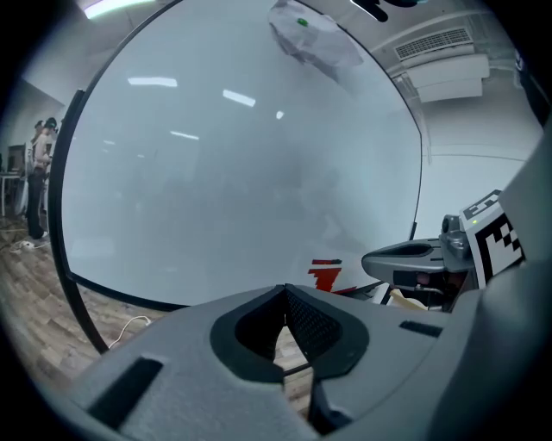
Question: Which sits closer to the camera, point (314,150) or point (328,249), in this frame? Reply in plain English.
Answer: Point (314,150) is the nearer one.

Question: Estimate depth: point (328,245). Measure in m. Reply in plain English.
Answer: Looks like 0.260m.

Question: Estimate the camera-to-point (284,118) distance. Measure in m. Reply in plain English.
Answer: Close to 0.173m.

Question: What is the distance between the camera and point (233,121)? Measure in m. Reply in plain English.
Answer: 0.147m or so.

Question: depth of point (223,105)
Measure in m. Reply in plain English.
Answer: 0.136m or so.

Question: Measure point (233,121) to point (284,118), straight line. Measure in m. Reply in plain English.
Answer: Estimated: 0.078m.

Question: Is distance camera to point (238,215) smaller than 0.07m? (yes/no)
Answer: No.

